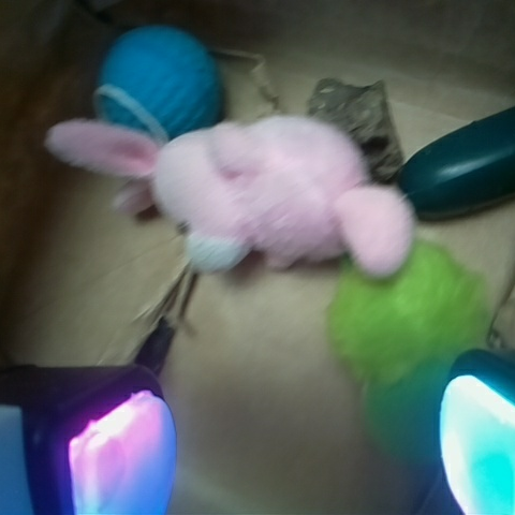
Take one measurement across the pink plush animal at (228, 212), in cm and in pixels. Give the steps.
True span ≈ 4.1 cm
Edge pixels: (227, 267), (231, 122)
Apparent span = sqrt((231 - 227)^2 + (267 - 122)^2) = 145 px
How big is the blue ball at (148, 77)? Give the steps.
True span ≈ 3.9 cm
Edge pixels: (105, 62), (221, 103)
Apparent span = sqrt((221 - 105)^2 + (103 - 62)^2) = 123 px
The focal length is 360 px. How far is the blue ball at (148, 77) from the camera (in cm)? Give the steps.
Depth = focal length * true span / apparent span = 360 * 3.9 / 123 = 11.4 cm
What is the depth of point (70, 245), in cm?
14.6
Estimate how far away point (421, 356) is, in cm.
9.0
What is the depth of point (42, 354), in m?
0.143
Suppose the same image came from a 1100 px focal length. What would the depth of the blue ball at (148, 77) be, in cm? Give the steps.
Depth = focal length * true span / apparent span = 1100 * 3.9 / 123 = 34.9 cm
